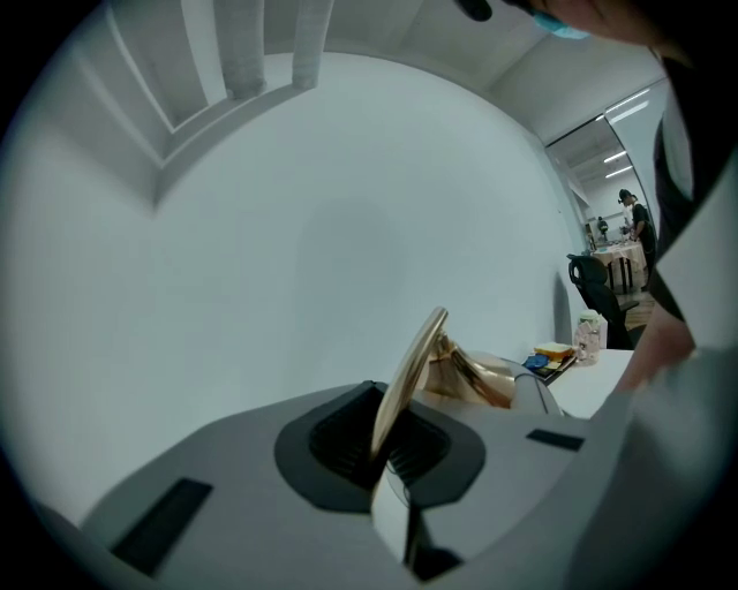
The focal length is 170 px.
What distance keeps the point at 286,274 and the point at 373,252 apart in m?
0.20

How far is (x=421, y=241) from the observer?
441 millimetres

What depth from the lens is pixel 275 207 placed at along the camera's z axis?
0.34m

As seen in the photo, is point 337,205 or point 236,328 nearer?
point 236,328

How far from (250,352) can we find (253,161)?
0.45 m

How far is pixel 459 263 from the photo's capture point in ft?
1.56

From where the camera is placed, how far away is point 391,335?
39.9 cm

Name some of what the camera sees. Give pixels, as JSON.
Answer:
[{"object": "thin gold strip", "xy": [412, 367]}]

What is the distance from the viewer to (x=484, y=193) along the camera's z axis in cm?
55.0

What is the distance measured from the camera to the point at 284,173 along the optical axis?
0.35 meters

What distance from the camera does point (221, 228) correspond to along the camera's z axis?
30.0 centimetres

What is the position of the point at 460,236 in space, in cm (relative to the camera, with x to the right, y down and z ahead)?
(28.2, -18.2, 48.7)

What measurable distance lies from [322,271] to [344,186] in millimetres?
226

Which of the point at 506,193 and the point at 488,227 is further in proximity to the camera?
the point at 506,193

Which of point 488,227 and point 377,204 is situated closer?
point 377,204

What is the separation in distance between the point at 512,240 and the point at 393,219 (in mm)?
558

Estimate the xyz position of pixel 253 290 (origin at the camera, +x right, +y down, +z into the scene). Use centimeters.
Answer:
(-23.7, -0.9, 31.7)

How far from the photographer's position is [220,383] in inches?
10.88
